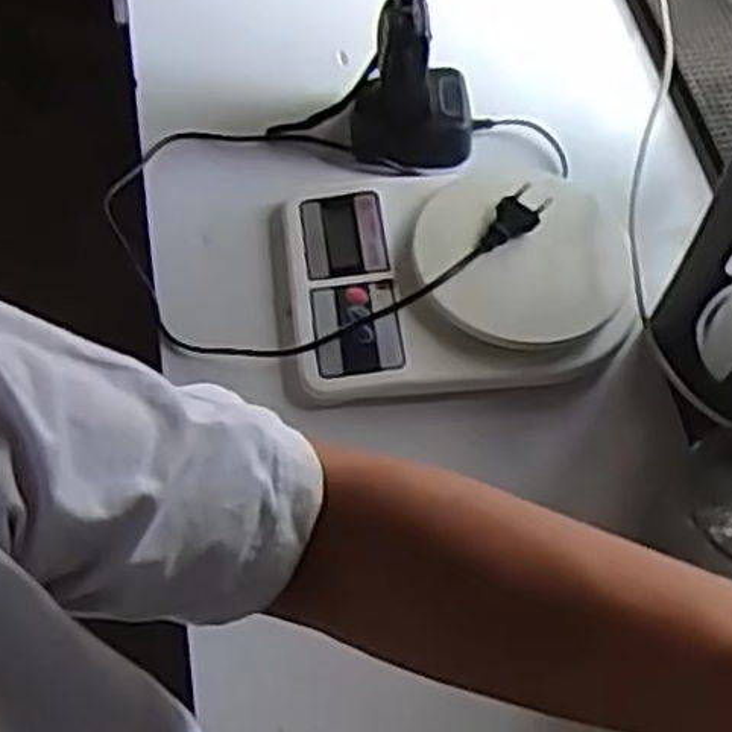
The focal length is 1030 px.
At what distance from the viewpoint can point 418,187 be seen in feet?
2.367

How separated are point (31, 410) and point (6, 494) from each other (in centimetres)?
2.5

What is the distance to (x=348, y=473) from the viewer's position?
14.70 inches

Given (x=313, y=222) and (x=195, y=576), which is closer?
(x=195, y=576)

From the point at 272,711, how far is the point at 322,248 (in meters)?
0.294

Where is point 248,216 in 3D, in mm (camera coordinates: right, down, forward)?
(-83, -106, 721)

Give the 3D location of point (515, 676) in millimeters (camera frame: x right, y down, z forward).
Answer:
(50, 104, 356)

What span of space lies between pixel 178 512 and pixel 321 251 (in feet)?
1.274

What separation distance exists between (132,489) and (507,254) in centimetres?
41.8

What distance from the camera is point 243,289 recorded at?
0.695 metres

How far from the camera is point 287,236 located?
0.710 m

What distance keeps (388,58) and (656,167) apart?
1.571ft

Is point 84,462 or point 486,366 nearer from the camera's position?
point 84,462

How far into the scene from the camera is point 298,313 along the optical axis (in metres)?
0.681

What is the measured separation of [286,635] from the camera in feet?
1.917

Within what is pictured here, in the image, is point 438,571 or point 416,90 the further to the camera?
point 416,90

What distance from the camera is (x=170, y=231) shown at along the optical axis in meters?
0.713

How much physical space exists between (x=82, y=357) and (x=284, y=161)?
441mm

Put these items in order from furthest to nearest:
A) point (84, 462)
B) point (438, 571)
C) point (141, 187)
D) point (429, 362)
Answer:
point (141, 187)
point (429, 362)
point (438, 571)
point (84, 462)

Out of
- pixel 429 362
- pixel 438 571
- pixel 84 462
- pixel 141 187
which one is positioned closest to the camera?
pixel 84 462

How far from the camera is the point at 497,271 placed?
67.4 cm

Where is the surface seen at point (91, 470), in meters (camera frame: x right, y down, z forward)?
(-0.082, 0.031, 0.305)

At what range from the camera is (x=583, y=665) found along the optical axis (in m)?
0.336
